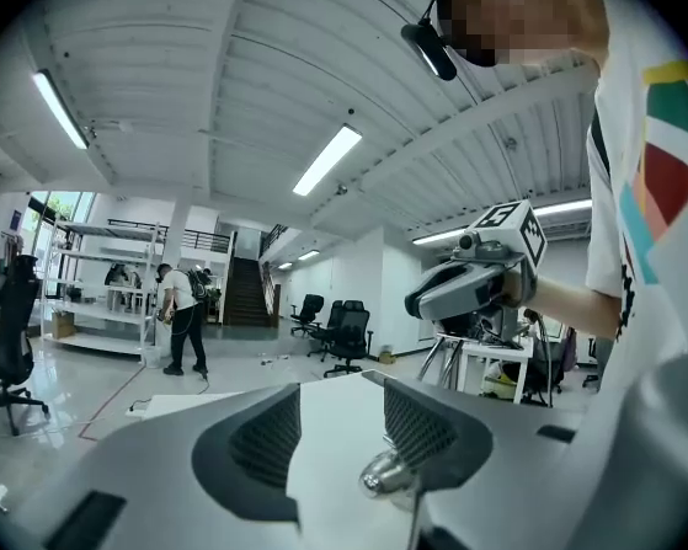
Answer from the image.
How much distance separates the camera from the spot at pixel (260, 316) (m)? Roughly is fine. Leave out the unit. 5.3
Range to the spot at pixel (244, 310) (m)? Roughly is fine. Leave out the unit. 5.0
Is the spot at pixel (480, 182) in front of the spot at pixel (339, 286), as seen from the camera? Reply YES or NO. YES
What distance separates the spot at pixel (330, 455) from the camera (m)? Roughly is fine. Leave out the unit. 0.3
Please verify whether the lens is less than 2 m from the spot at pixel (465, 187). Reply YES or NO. NO
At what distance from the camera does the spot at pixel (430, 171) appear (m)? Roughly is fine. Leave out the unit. 2.3
